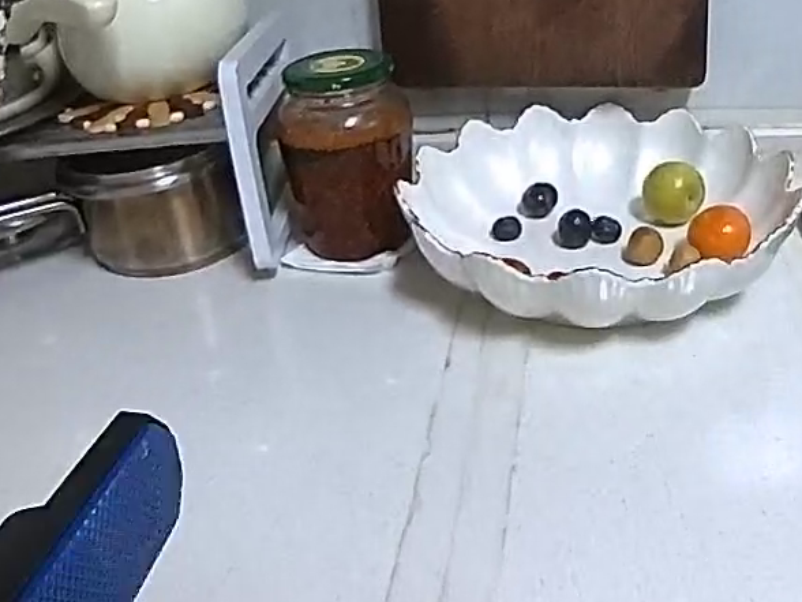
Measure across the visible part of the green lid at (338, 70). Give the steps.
Real size ≈ 7.9 cm
Endpoints: (283, 77), (392, 65)
Apparent size = √((392 - 283)² + (77 - 65)²) = 110 px
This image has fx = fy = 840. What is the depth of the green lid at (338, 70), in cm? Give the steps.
Depth = focal length · real size / apparent size = 840 · 7.9 / 110 = 60.3 cm
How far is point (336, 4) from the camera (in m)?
0.71
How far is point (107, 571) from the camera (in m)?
0.09
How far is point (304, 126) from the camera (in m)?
0.58
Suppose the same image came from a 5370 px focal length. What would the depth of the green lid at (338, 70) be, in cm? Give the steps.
Depth = focal length · real size / apparent size = 5370 · 7.9 / 110 = 385.7 cm
